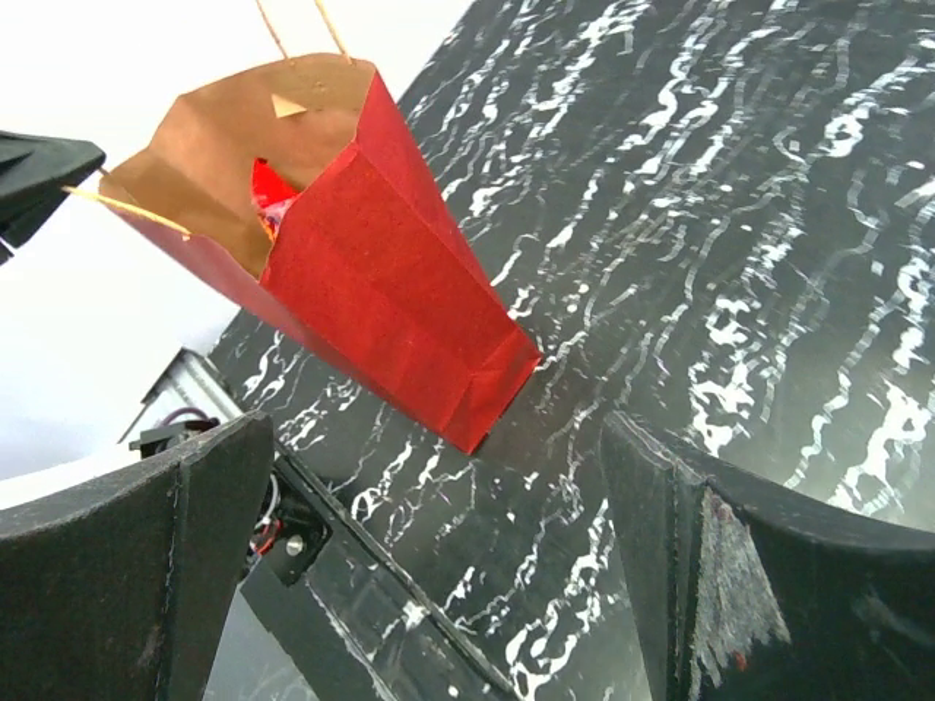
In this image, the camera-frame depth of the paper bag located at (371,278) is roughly 38.2 cm.
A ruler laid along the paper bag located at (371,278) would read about 37.2 cm.
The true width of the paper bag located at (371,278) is 15.7 cm.
